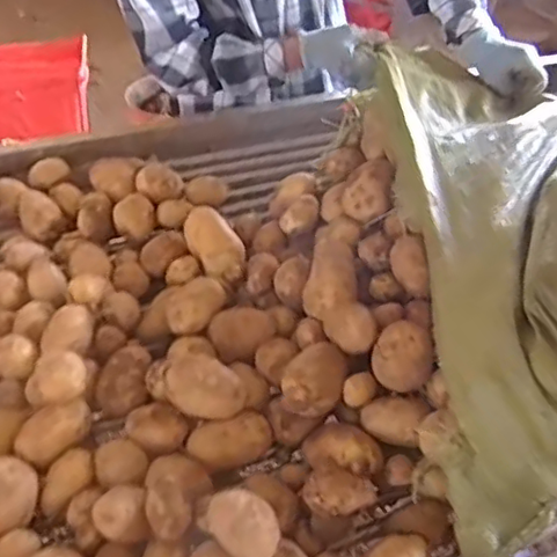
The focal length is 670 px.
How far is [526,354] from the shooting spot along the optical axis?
24.33 inches

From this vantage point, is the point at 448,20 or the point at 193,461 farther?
the point at 448,20

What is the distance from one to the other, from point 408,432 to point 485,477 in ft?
0.364

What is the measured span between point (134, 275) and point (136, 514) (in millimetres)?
382

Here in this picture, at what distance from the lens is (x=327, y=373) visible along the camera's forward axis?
0.739m

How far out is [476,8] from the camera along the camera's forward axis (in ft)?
3.455

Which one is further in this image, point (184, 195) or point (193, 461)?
point (184, 195)

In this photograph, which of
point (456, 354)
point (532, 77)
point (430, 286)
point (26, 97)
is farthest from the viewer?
point (26, 97)

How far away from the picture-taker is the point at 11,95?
5.975 ft

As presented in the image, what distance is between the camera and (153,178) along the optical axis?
41.22 inches

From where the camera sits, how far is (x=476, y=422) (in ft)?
2.103

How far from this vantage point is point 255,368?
32.13 inches

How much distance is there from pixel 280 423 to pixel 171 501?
16.1 centimetres

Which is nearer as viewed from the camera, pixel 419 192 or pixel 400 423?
pixel 400 423

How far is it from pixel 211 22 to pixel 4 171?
1.328ft

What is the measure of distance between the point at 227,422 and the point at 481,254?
1.083ft

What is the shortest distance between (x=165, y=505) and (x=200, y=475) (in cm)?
8.9

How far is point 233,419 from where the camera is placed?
0.728 meters

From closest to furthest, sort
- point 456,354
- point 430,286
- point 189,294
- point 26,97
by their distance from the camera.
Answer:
1. point 456,354
2. point 430,286
3. point 189,294
4. point 26,97

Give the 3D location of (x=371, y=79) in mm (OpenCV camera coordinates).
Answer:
(143, -302, 1039)

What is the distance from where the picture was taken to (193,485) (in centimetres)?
70.7

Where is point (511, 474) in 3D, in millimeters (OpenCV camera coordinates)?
(217, 183, 597)

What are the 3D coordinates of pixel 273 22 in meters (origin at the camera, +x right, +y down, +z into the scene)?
(-0.004, -0.408, 1.117)
